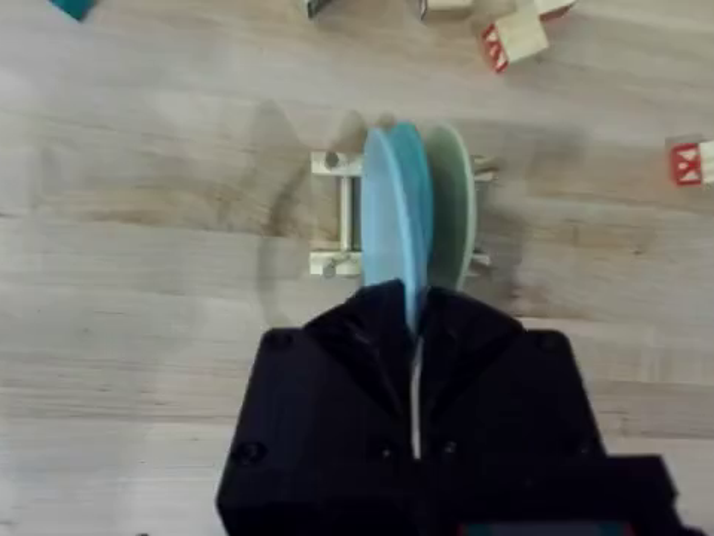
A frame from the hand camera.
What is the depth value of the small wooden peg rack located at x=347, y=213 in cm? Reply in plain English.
About 37.4 cm from the camera.
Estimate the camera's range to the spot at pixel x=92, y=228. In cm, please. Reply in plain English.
It's 37.8 cm away.
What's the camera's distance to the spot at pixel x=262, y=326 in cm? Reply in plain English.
39.1 cm.
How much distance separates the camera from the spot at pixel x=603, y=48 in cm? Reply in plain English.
Depth: 38.2 cm.
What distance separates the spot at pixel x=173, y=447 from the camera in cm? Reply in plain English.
It's roughly 39.7 cm from the lens.
